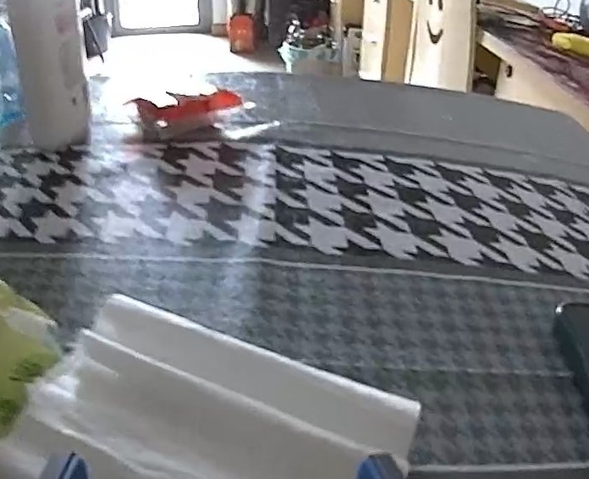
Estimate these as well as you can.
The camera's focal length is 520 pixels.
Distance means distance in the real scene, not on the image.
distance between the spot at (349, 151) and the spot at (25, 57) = 219mm
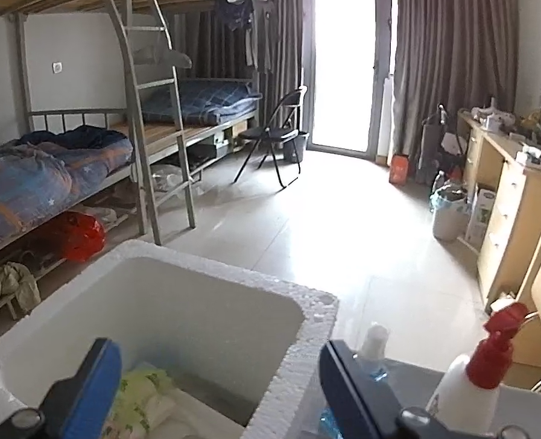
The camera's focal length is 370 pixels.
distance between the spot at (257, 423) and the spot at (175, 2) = 2872mm
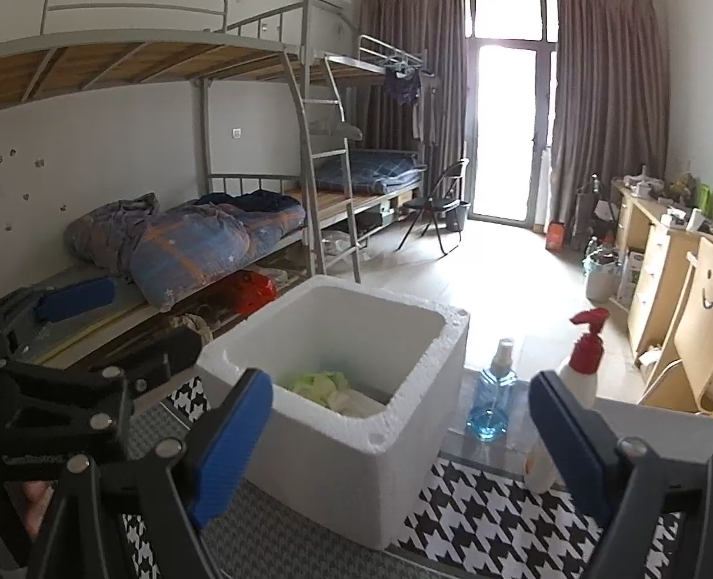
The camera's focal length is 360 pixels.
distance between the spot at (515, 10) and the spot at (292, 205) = 3091mm
